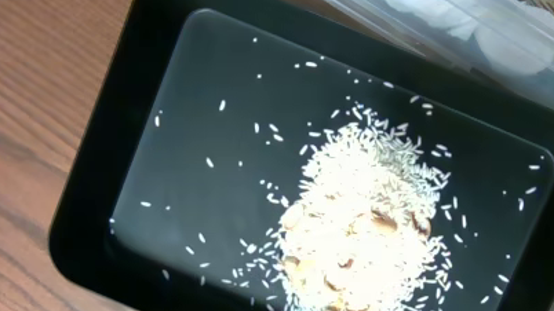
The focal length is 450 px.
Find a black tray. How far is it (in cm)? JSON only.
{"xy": [214, 35], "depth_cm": 27.5}
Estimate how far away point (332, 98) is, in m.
0.275
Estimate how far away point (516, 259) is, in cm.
27.9
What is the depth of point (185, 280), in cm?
28.6
